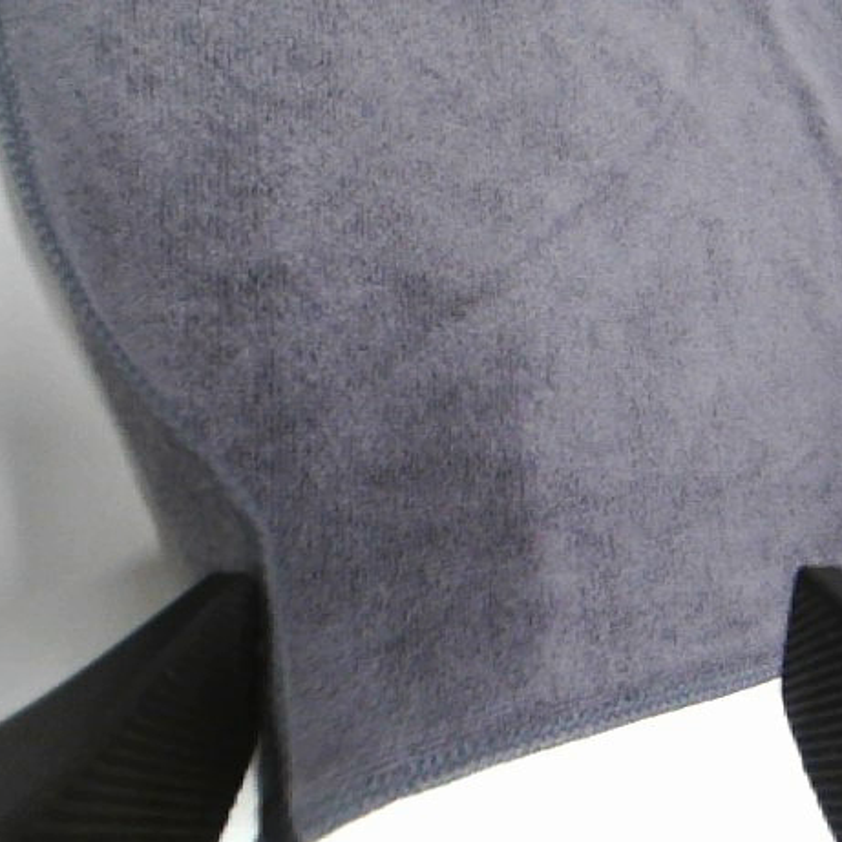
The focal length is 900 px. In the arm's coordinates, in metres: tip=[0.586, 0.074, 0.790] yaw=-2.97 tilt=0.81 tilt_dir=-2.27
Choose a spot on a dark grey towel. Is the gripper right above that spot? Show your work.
Dark grey towel: at (528, 327)
Spot straight below the gripper: (324, 600)
Error right in the image: about 0.048 m
Error up in the image: about 0.057 m
Image right, in the arm's axes = (cos(yaw), sin(yaw)) = (cos(-2.97), sin(-2.97)) = (-0.985, -0.171)
Image up, in the arm's axes = (-sin(yaw), cos(yaw)) = (0.171, -0.985)
Move = error right * image right + error up * image up = 0.048 * (-0.985, -0.171) + 0.057 * (0.171, -0.985) = (-0.038, -0.064) m
Goal = tip + move = (0.586, 0.074) + (-0.038, -0.064) = (0.548, 0.010) m
Length of the move = sqrt((-0.038)^2 + (-0.064)^2) = 0.074 m
Lined up (within 0.02 m)? 0.074 >= 0.02, so no
